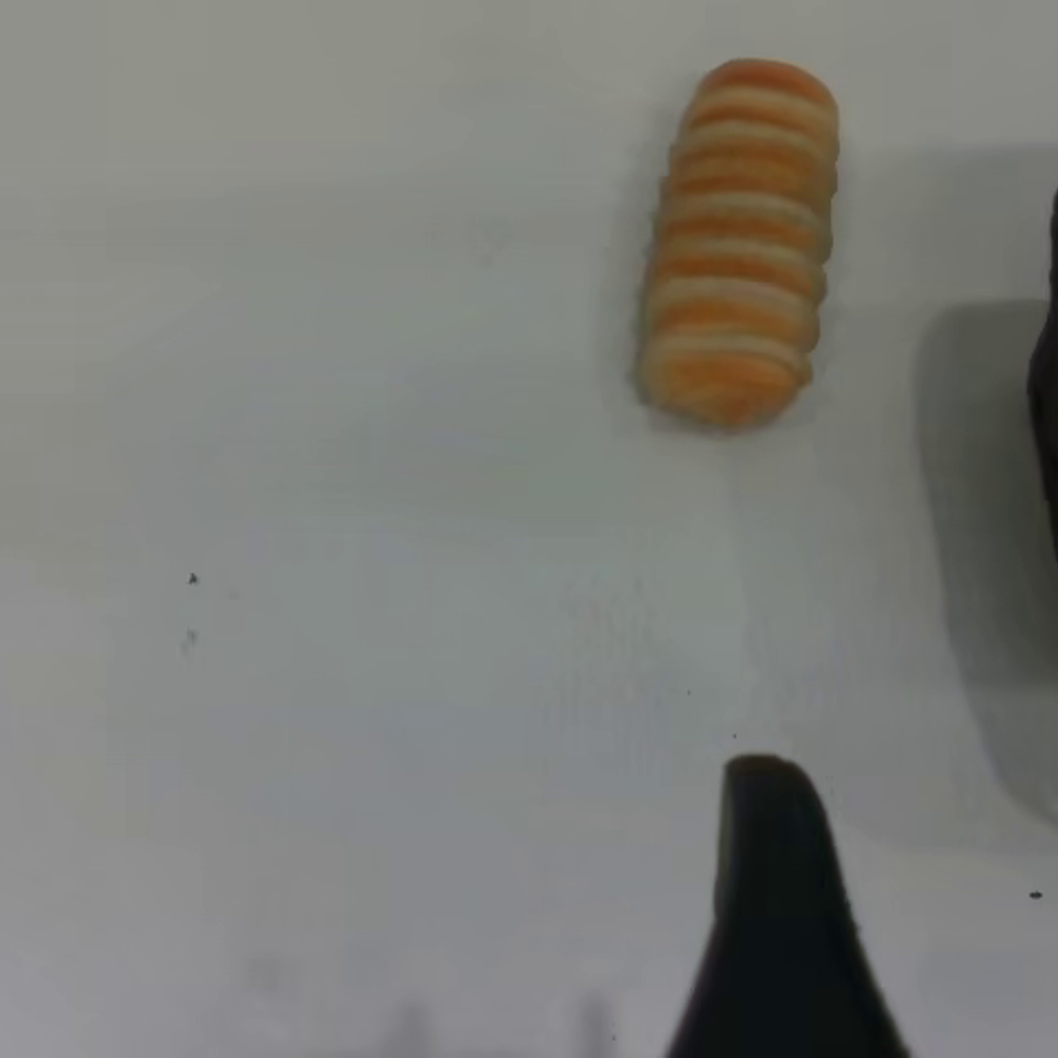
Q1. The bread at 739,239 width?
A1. Width-wise, the bread at 739,239 comes in at 64 mm.

